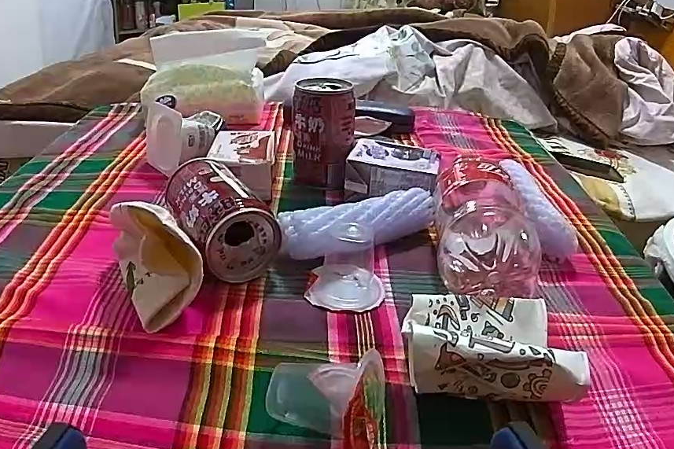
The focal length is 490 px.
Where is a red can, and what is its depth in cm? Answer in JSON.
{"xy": [322, 101], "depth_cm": 34.4}
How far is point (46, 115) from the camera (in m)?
0.668
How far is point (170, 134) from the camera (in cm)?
39.4
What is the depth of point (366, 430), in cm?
17.9
